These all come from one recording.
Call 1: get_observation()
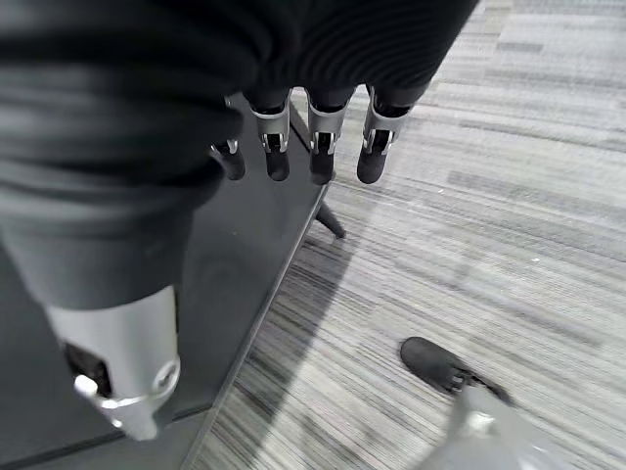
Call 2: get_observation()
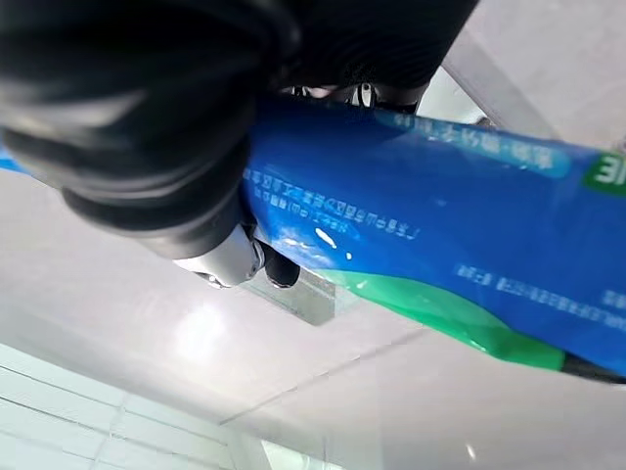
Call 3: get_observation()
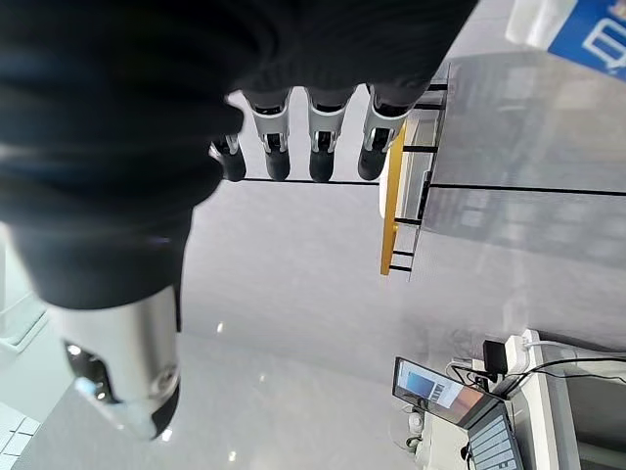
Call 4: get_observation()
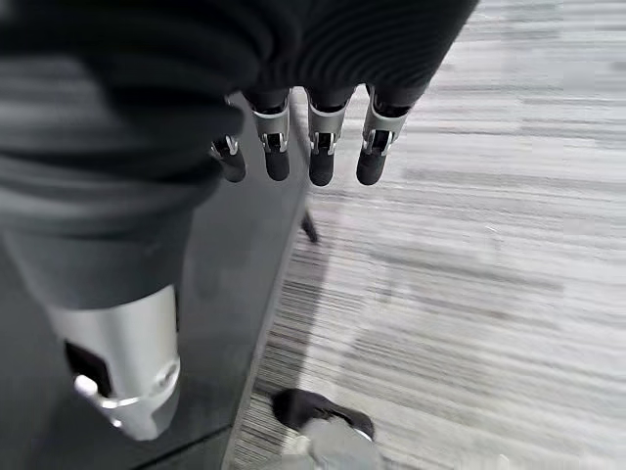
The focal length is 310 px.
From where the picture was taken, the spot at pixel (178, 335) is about 26 centimeters away.
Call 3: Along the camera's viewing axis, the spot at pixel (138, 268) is 8 centimeters out.
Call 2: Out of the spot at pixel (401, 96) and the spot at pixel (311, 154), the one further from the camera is the spot at pixel (401, 96).
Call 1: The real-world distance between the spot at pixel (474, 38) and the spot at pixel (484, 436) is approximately 80 centimeters.
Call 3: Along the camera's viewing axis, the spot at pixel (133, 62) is 5 centimeters out.
